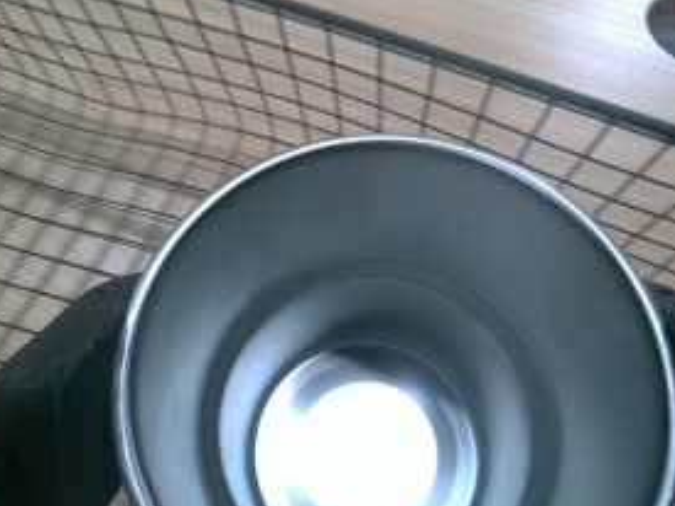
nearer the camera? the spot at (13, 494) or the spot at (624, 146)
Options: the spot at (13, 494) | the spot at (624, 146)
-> the spot at (13, 494)
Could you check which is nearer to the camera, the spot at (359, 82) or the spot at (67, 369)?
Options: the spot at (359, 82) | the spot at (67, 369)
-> the spot at (67, 369)
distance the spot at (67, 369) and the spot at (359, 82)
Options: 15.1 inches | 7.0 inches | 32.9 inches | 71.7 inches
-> 7.0 inches
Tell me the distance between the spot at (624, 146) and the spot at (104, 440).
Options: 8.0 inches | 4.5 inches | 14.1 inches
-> 8.0 inches
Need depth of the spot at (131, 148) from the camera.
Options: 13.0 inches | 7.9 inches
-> 7.9 inches
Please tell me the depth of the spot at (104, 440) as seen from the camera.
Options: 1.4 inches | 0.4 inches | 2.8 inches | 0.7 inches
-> 2.8 inches
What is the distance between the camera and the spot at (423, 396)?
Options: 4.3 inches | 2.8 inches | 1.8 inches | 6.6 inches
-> 4.3 inches
